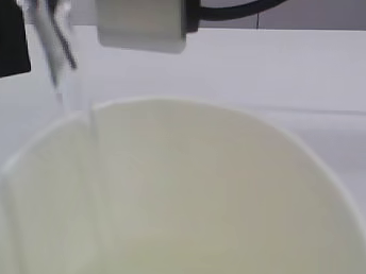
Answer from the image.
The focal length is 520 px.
Query: Compute the depth of pixel [99, 87] in camera coordinates. Answer in millimetres. Tell me briefly.
Result: Pixel [99, 87] has a depth from the camera of 428 mm.
Query: Compute the depth of pixel [278, 68] in camera coordinates. Answer in millimetres. Tell me briefly.
Result: Pixel [278, 68] has a depth from the camera of 452 mm.
Query: Compute the depth of pixel [35, 68] in camera coordinates. Answer in millimetres. Tell me briefly.
Result: Pixel [35, 68] has a depth from the camera of 463 mm.
Query: Compute the depth of pixel [199, 49] in camera coordinates. Answer in millimetres. Tell me briefly.
Result: Pixel [199, 49] has a depth from the camera of 497 mm.
Query: Compute the depth of pixel [214, 71] in camera coordinates. Answer in millimetres. Tell me briefly.
Result: Pixel [214, 71] has a depth from the camera of 451 mm.
Query: Compute the depth of pixel [291, 41] in camera coordinates. Answer in millimetres. Tell me briefly.
Result: Pixel [291, 41] has a depth from the camera of 505 mm.
Query: Tell me the distance from the viewpoint to pixel [356, 190]. Answer in millimetres. Tell me briefly.
Result: Pixel [356, 190] is at a depth of 303 mm.
